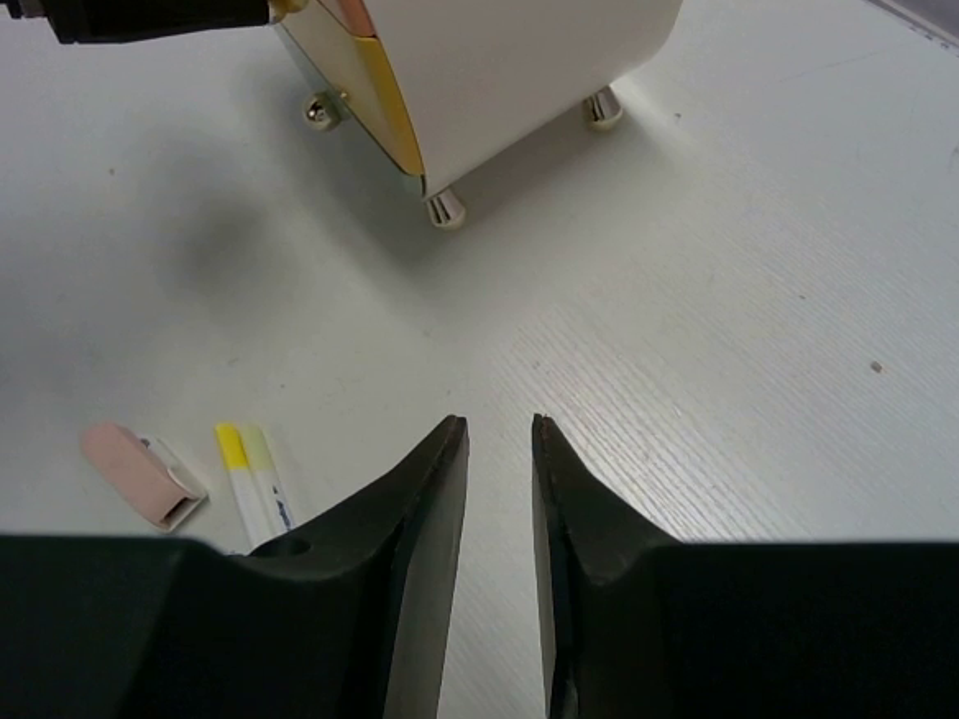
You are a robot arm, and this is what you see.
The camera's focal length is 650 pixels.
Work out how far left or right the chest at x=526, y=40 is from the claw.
About 0.5 cm right.
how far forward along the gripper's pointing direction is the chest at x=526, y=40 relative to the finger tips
I'd say 21.0 cm.
